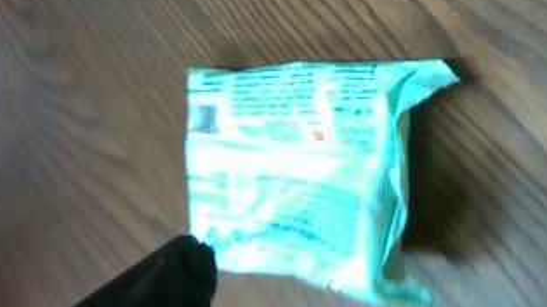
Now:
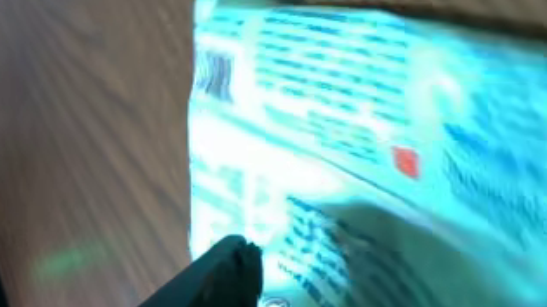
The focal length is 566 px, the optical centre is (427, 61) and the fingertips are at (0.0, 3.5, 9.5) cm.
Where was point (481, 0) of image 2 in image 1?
[353, 55]
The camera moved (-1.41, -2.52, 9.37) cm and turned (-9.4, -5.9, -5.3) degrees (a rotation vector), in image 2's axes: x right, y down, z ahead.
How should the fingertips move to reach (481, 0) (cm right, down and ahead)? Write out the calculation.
Same point in image 1: (353, 55)
Lens distortion: small
With the camera's turn undone = (353, 55) rotated by (9.4, 5.9, 5.3) degrees = (416, -43)
Disparity in x = 416 - 481 = -65 px
Pixels from centre = 416 - 427 = -11 px
Depth = (focal length * move right - pixels from centre * move ahead) / disparity = (566 * (-1.41) - (-11) * 9.37) / (-65) = (-798.06 - (-103.07)) / (-65) = -694.99 / (-65) = 10.7 cm
Right of the camera = (x - centre x) * depth / focal length = (481 - 427) * 10.7 / 566 = 1.0 cm
Down from the camera = (y - centre y) * depth / focal length = (0 - 61) * 10.7 / 566 = -1.2 cm
From the fingertips = (right, down, depth) - fingertips = (1.0, -1.2, 10.7) - (0.0, 3.5, 9.5) = (1.0, -4.7, 1.2) cm
Between the fingers? no
